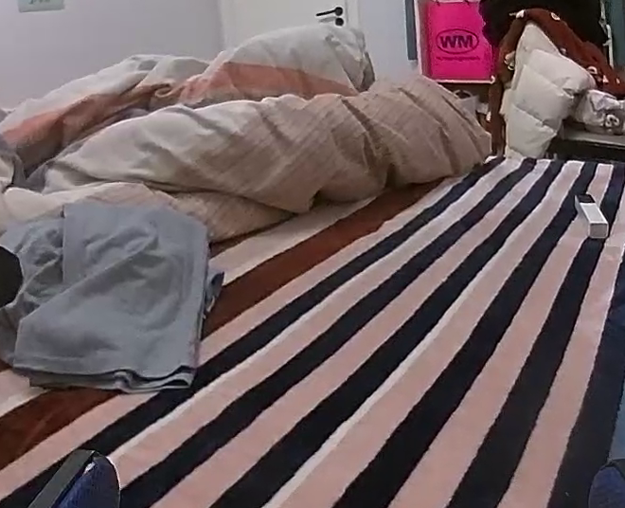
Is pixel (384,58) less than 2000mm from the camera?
no
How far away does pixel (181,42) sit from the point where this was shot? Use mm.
3284mm
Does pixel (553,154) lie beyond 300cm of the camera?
no
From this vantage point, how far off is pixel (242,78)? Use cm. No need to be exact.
94cm
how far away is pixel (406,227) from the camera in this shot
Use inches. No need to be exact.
35in
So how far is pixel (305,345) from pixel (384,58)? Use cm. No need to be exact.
284cm
